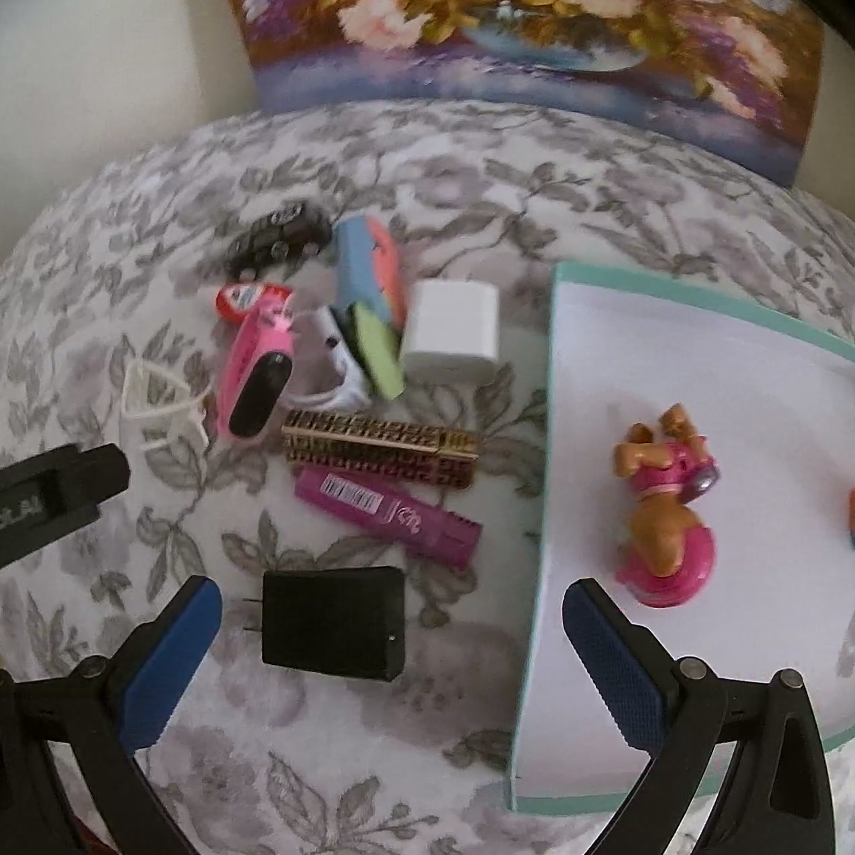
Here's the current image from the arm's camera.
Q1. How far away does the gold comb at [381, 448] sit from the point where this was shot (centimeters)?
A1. 16.1 cm

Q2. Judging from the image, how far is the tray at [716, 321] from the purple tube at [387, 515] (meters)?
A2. 0.202 m

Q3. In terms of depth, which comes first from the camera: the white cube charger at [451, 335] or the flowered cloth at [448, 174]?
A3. the white cube charger

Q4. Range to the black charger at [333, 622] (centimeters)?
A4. 13.6 cm

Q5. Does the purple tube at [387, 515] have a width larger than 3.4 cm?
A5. no

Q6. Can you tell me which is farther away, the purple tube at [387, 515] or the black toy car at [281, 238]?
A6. the black toy car

